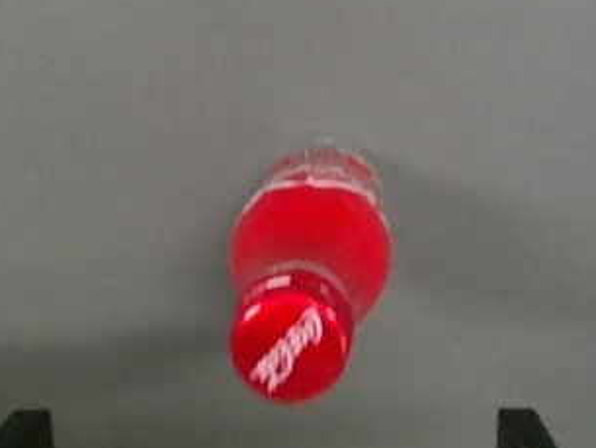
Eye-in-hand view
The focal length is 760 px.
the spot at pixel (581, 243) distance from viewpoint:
34.3 cm.
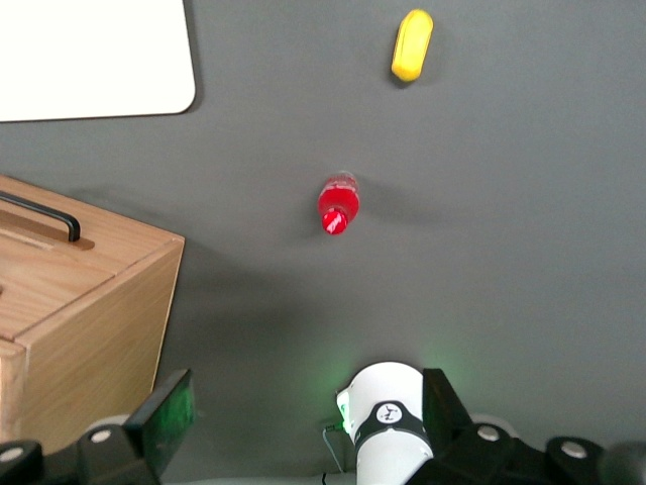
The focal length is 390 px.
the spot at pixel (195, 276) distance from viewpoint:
65.0 cm.
